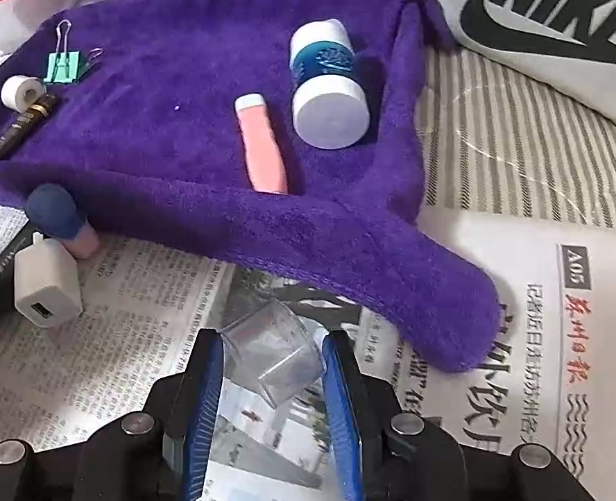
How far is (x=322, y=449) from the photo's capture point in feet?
0.45

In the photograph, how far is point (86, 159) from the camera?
227mm

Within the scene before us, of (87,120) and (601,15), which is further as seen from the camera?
(87,120)

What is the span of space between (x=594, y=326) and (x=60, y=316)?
22.7 cm

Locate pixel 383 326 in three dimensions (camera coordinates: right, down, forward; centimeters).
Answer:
(2.9, 2.9, 15.8)

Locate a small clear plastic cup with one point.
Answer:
(273, 351)

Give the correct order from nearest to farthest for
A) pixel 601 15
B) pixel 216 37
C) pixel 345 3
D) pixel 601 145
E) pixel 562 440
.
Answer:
1. pixel 562 440
2. pixel 601 15
3. pixel 601 145
4. pixel 345 3
5. pixel 216 37

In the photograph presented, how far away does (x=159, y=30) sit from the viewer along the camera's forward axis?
0.30 meters

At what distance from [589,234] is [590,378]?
65 mm

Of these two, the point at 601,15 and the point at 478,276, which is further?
the point at 601,15

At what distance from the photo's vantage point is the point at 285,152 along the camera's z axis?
0.21 meters

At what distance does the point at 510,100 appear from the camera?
0.23 m

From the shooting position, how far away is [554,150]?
20.4 centimetres

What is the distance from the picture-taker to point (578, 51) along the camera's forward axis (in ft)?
0.62

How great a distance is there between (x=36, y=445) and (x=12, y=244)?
0.11 meters

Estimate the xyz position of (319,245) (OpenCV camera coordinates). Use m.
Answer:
(0.004, -0.002, 0.151)

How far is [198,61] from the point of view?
0.27 meters

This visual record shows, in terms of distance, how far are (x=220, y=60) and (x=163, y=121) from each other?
0.226ft
